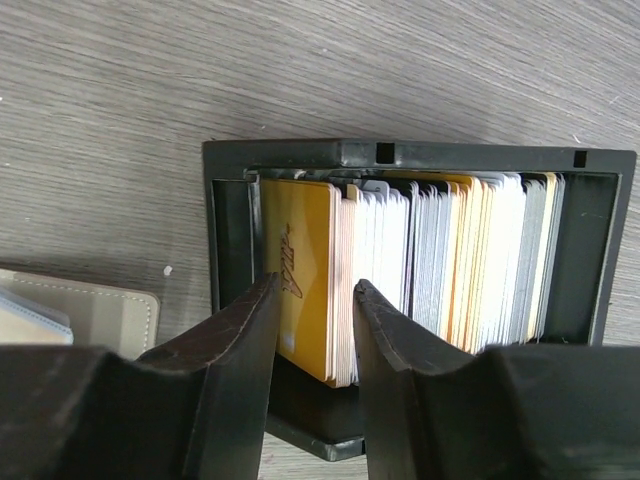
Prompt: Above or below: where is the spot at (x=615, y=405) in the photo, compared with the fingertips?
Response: below

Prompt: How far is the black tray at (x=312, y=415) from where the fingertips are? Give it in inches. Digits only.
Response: 2.1

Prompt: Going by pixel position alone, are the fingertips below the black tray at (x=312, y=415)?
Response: no

